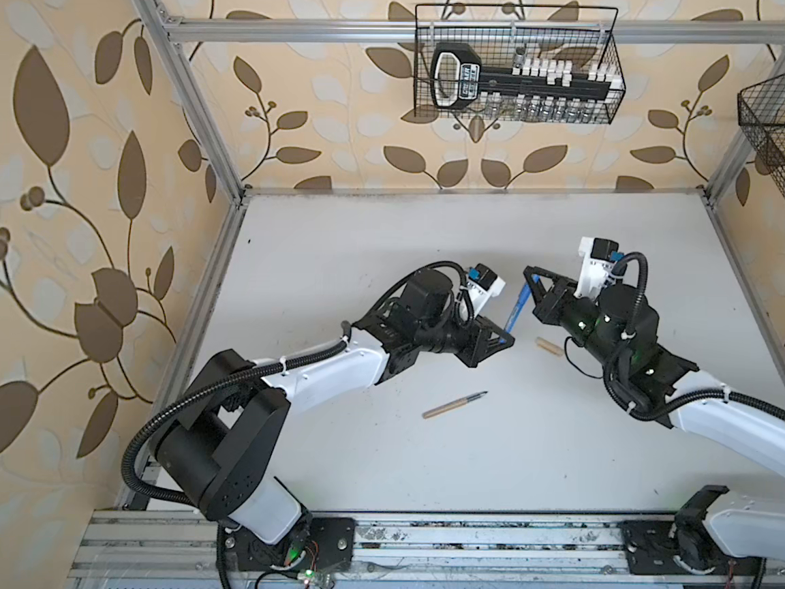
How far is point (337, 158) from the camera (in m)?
1.19
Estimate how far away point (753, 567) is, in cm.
72.6
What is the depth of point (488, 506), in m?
0.79
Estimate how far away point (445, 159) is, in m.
1.19
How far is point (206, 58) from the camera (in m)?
1.00
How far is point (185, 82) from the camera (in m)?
1.00
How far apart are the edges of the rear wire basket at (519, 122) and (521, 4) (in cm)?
22.7
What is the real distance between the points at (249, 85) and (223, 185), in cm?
28.8
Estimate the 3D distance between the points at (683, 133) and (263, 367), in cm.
102.5
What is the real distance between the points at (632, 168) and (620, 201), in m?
0.08
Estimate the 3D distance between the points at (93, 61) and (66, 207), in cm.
23.9
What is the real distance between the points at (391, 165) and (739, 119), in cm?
72.5
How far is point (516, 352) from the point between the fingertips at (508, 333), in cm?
3.4
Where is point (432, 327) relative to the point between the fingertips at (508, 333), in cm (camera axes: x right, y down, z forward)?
-12.2, -3.0, -12.3
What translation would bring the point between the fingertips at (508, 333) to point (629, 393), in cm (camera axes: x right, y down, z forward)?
12.2, 3.7, -20.5
